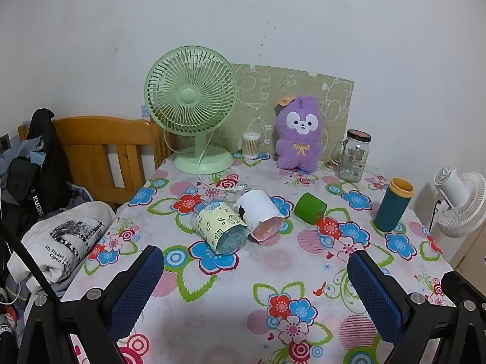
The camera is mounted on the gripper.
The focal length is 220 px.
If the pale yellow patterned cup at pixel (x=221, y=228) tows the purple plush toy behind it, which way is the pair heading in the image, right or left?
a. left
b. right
a. left
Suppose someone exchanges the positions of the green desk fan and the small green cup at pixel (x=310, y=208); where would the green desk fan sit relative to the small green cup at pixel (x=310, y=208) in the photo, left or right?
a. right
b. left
a. right
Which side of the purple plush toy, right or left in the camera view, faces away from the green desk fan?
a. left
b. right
b. right
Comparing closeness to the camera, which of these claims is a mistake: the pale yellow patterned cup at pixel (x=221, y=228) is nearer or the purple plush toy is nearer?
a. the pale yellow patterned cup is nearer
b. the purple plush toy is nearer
b. the purple plush toy is nearer
